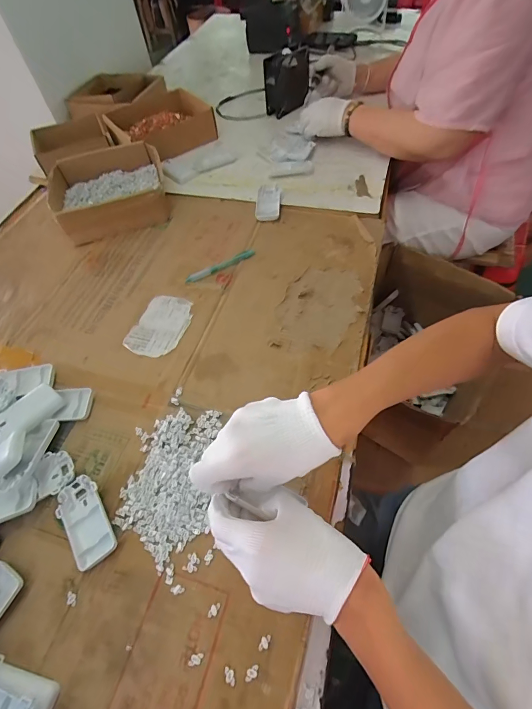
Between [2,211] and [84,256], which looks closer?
[84,256]

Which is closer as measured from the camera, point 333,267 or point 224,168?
point 333,267

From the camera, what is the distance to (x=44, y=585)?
0.39 m

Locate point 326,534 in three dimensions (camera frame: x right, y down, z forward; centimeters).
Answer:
(5.1, 15.1, 31.2)

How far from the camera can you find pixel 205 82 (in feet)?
3.44

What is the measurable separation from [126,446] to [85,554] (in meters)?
0.12

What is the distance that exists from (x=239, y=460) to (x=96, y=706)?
0.27m

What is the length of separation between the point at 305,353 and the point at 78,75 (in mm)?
1429

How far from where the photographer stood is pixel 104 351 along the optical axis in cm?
55.5

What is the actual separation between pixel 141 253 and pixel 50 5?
1.06 m

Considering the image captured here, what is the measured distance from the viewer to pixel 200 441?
45.8 centimetres

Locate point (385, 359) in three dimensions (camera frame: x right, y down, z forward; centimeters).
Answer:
(11.7, 0.5, 36.2)

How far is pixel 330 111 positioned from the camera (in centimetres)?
74.8

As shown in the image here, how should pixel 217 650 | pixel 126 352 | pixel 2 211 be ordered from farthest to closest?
pixel 2 211 → pixel 126 352 → pixel 217 650

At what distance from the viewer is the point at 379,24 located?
1.08 metres

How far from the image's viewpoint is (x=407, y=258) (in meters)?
0.83

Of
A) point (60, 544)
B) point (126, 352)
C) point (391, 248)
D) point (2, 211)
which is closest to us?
point (60, 544)

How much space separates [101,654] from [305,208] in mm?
703

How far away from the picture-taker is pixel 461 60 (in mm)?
568

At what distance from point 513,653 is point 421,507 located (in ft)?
0.70

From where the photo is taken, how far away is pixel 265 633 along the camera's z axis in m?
0.36

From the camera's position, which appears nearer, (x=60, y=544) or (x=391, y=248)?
(x=60, y=544)

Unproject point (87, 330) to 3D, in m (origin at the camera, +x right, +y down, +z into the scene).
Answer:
(-0.281, -0.038, 0.583)
